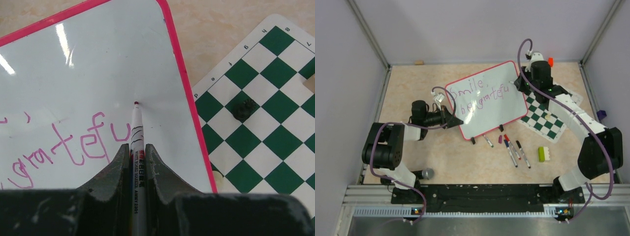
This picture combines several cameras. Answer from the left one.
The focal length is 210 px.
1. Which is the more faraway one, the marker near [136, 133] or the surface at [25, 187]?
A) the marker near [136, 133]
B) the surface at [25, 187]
B
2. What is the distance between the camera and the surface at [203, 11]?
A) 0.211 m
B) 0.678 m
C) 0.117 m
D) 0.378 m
D
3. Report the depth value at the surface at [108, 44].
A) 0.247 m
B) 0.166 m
B
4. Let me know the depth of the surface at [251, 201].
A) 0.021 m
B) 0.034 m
B
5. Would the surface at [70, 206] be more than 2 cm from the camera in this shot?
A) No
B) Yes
B
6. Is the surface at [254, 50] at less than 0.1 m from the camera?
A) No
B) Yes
A
